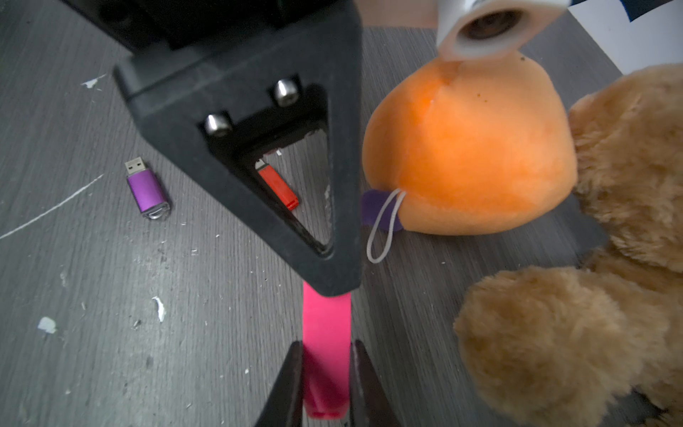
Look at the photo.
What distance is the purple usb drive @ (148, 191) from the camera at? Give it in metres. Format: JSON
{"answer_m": 0.172}
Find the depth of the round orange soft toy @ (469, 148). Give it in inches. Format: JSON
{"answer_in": 4.5}
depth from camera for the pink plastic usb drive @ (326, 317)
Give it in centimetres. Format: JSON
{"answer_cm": 8.7}
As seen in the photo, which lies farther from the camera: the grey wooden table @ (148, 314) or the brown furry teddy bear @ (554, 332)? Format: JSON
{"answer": "grey wooden table"}
